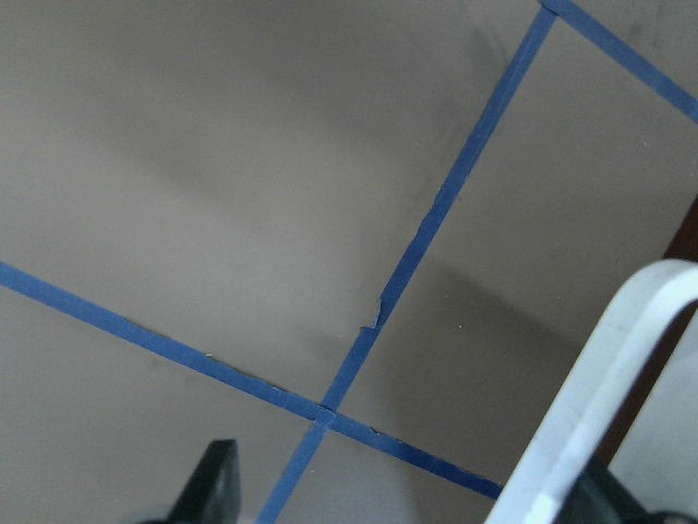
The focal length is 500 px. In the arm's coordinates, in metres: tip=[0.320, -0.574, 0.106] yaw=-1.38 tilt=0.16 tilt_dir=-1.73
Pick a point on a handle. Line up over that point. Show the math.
Handle: pixel (589, 415)
Where the gripper would land: (344, 343)
Offset right in the image ≈ 0.051 m
Offset up in the image ≈ 0.019 m, ignoring height (the point only appears below the landing spot because of the viewpoint)
Image right, in the arm's axes = (cos(yaw), sin(yaw)) = (cos(-1.38), sin(-1.38)) = (0.190, -0.982)
Image up, in the arm's axes = (-sin(yaw), cos(yaw)) = (0.982, 0.190)
Move = offset right × image right + offset up × image up = 0.051 × (0.190, -0.982) + 0.019 × (0.982, 0.190) = (0.028, -0.046) m
New position = tip + move = (0.320, -0.574) + (0.028, -0.046) = (0.348, -0.620) m
Length of the move = √(0.028² + (-0.046)²) = 0.054 m
Already lined up (within 0.02 m)? 0.054 ≥ 0.02, so no
